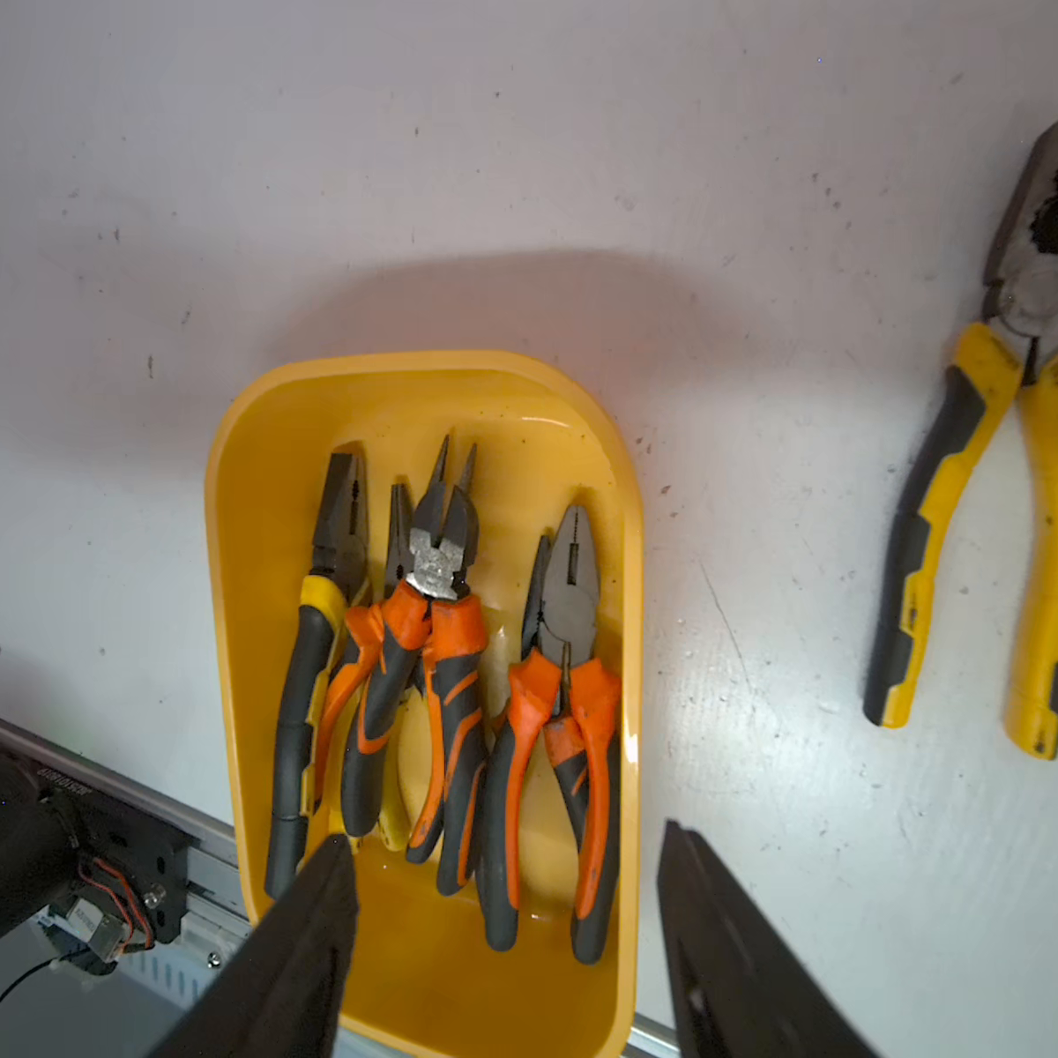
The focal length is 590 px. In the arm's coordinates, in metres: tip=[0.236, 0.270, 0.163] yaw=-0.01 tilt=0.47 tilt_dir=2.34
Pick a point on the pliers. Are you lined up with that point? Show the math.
Pliers: pixel (1030, 358)
Going straight down, the gripper lands at: (629, 664)
Error right in the picture ≈ 0.109 m
Error up in the picture ≈ 0.087 m
Picture right, in the arm's axes = (cos(yaw), sin(yaw)) = (cos(-0.01), sin(-0.01)) = (1.000, -0.010)
Picture up, in the arm's axes = (-sin(yaw), cos(yaw)) = (0.010, 1.000)
Move = error right × picture right + error up × picture up = 0.109 × (1.000, -0.010) + 0.087 × (0.010, 1.000) = (0.110, 0.086) m
Target = tip + move = (0.236, 0.270) + (0.110, 0.086) = (0.346, 0.356) m
Length of the move = √(0.110² + 0.086²) = 0.140 m
Lined up (within 0.02 m)? 0.140 ≥ 0.02, so no
